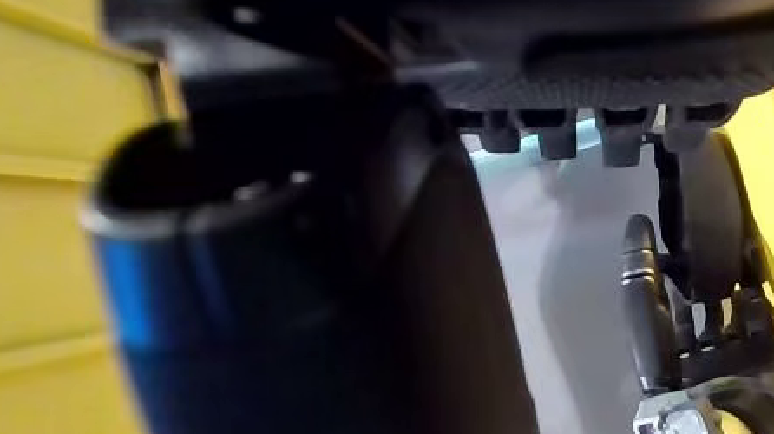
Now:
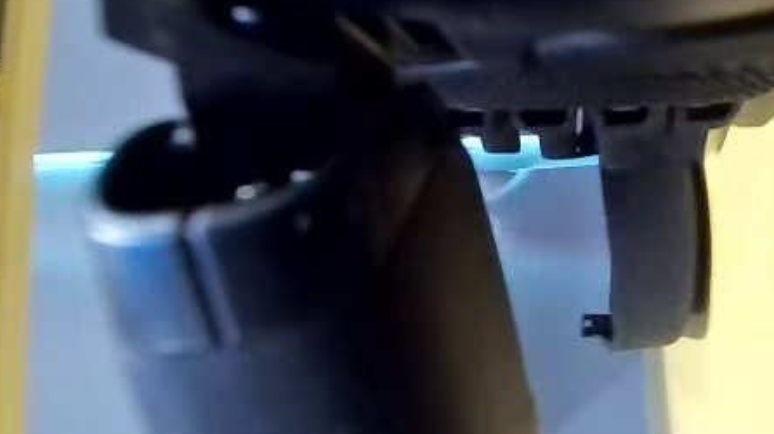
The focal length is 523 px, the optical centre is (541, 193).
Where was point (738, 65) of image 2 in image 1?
on the gripper
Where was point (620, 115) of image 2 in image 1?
on the gripper
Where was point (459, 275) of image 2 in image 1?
on the gripper
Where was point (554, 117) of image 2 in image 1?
on the gripper
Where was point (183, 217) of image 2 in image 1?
on the gripper
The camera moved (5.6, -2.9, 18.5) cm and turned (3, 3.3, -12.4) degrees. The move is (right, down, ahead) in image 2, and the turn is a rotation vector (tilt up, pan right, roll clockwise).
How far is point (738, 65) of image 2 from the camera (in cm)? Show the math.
In image 1: it moves with the camera, so can't triangulate
Depth ≈ 6.4 cm
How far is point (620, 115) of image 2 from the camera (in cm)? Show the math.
In image 1: it moves with the camera, so can't triangulate
Depth ≈ 9.7 cm
